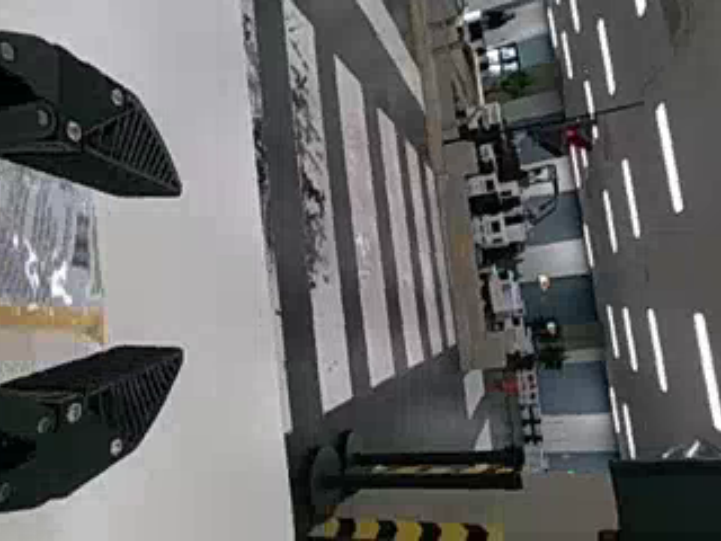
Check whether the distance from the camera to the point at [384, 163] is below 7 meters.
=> Yes.
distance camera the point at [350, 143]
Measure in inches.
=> 133 inches.
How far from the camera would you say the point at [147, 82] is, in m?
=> 0.44 meters.
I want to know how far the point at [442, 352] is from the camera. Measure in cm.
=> 541 centimeters.
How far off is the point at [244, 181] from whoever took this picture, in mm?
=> 568 millimeters.
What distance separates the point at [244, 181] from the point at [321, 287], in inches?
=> 80 inches.
